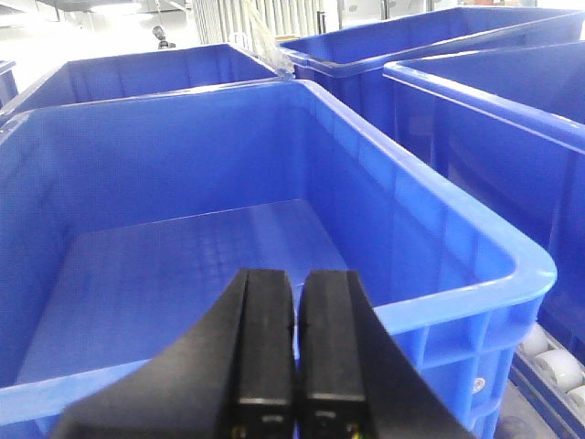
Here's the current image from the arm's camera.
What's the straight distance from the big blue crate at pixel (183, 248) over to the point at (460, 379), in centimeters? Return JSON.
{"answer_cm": 37.0}
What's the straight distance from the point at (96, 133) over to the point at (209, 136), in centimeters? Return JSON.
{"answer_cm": 12.6}
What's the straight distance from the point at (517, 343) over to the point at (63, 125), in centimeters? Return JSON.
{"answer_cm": 47.6}
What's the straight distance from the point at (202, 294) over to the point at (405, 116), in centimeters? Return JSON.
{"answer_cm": 33.3}
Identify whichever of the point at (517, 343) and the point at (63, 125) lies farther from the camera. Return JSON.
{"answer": "point at (63, 125)"}
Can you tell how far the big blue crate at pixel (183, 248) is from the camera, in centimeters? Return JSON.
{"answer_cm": 51.2}
